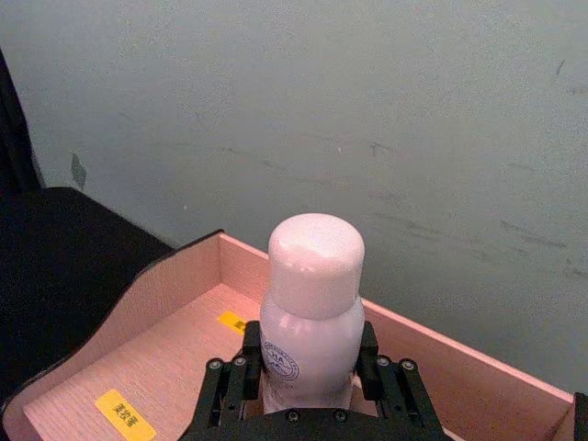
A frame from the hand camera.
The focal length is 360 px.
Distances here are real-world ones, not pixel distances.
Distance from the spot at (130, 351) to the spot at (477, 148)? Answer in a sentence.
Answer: It's about 29cm.
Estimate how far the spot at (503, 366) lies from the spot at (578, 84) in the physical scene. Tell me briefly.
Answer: roughly 17cm
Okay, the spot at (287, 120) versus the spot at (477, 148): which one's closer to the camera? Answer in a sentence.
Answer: It's the spot at (477, 148).
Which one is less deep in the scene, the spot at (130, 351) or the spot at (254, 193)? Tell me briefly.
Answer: Looks like the spot at (130, 351).
